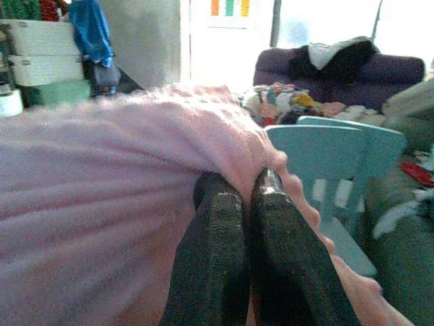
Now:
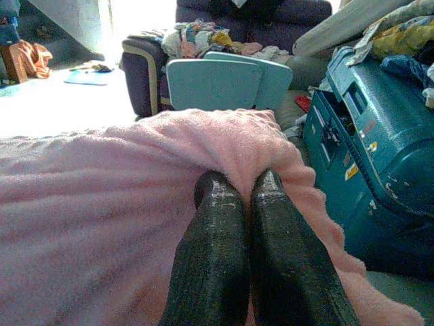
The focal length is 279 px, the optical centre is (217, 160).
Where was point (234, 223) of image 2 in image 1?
on the gripper
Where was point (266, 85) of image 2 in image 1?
[371, 152]
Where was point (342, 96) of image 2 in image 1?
out of view
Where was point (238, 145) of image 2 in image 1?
moved
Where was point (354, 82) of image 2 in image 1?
out of view
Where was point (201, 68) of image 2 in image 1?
[299, 135]
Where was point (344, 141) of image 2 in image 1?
out of view
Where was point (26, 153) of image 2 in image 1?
out of view
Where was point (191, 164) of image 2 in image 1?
moved
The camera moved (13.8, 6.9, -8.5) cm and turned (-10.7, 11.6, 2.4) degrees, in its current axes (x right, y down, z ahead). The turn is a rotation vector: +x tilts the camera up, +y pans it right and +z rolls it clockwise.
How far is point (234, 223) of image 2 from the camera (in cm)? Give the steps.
Match in image 1: it moves with the camera, so can't triangulate
Depth ~ 6.6 cm
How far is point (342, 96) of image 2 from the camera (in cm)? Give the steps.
Match in image 1: out of view, so can't triangulate
Depth ~ 74.0 cm
